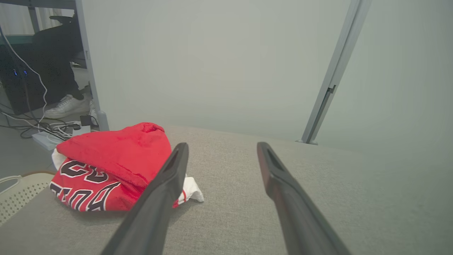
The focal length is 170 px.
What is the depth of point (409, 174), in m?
0.41
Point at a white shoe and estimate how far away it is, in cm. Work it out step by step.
Position in the image: (71, 105)
Edges: (63, 97), (68, 115)
Size in the image = √((68 - 63)² + (115 - 97)²) = 19 px
Actual size ≈ 14.2 cm
Depth = focal length × actual size / size in the image = 170 × 14.2 / 19 = 127.1 cm
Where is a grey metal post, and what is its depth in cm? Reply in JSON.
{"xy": [327, 88], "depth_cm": 70.6}
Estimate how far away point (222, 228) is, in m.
0.24
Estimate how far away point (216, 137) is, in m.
0.47
